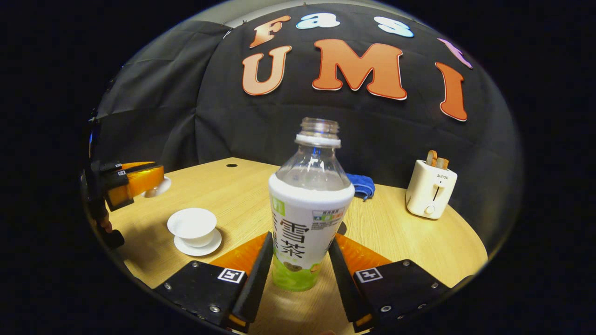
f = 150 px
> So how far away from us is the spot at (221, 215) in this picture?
about 12.5 in
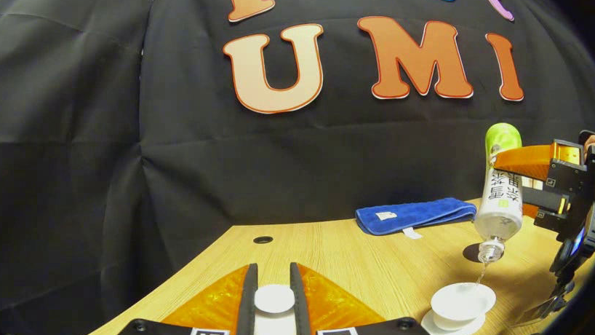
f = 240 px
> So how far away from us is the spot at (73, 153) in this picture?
about 14.1 in
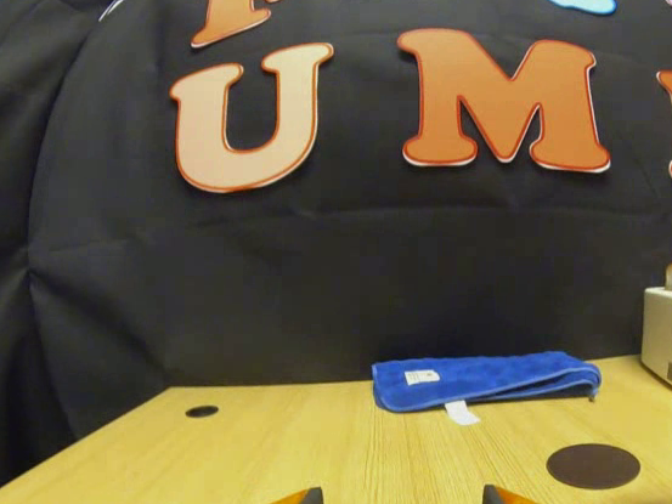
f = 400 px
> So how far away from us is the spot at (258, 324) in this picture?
about 27.3 in
